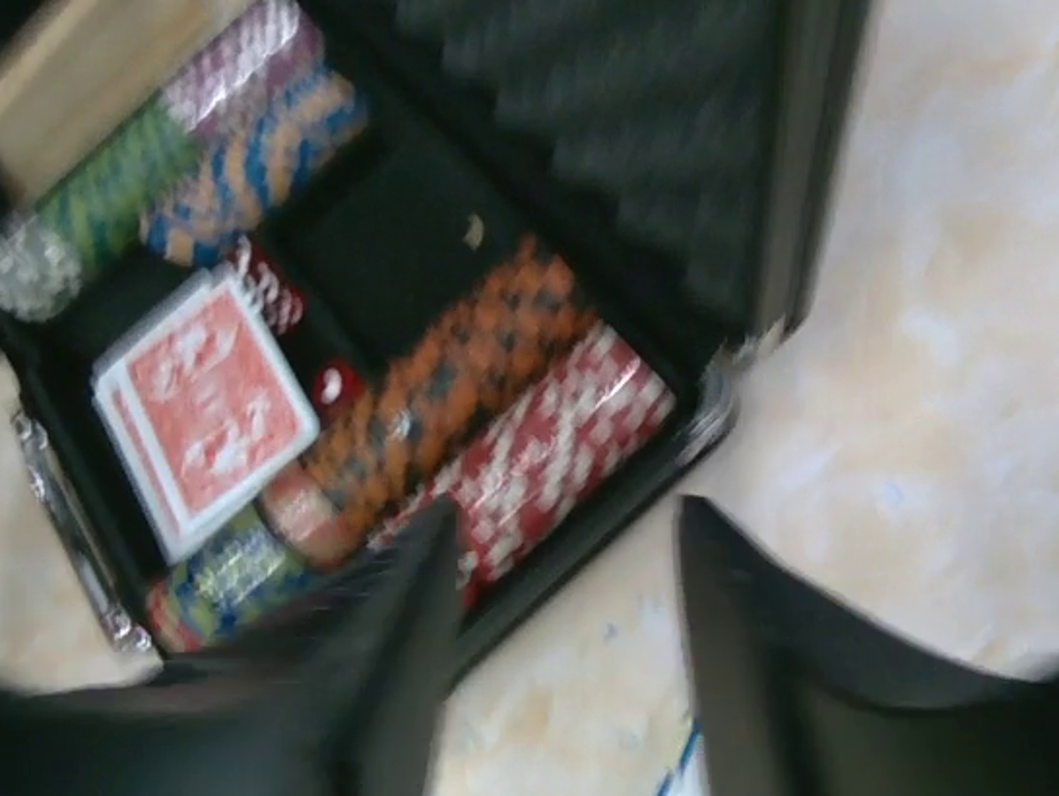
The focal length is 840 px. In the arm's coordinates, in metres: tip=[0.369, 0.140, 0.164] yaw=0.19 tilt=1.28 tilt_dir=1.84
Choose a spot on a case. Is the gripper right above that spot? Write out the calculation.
Case: at (598, 66)
Going straight down, the gripper lands at: (702, 619)
Gap right in the image: about -0.005 m
Gap up in the image: about 0.137 m
Image right, in the arm's axes = (cos(yaw), sin(yaw)) = (cos(0.19), sin(0.19)) = (0.982, 0.189)
Image up, in the arm's axes = (-sin(yaw), cos(yaw)) = (-0.189, 0.982)
Move = gap right * image right + gap up * image up = -0.005 * (0.982, 0.189) + 0.137 * (-0.189, 0.982) = (-0.031, 0.134) m
New position = tip + move = (0.369, 0.140) + (-0.031, 0.134) = (0.338, 0.274) m
Distance to move = sqrt((-0.031)^2 + 0.134^2) = 0.138 m
Lined up (within 0.02 m)? 0.138 >= 0.02, so no
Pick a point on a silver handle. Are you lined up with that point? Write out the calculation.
Silver handle: at (130, 639)
Going straight down, the gripper lands at: (702, 619)
Gap right in the image: about -0.198 m
Gap up in the image: about -0.005 m
Image right, in the arm's axes = (cos(yaw), sin(yaw)) = (cos(0.19), sin(0.19)) = (0.982, 0.189)
Image up, in the arm's axes = (-sin(yaw), cos(yaw)) = (-0.189, 0.982)
Move = gap right * image right + gap up * image up = -0.198 * (0.982, 0.189) + (-0.005) * (-0.189, 0.982) = (-0.193, -0.042) m
New position = tip + move = (0.369, 0.140) + (-0.193, -0.042) = (0.176, 0.098) m
Distance to move = sqrt((-0.193)^2 + (-0.042)^2) = 0.198 m
Lined up (within 0.02 m)? 0.198 >= 0.02, so no
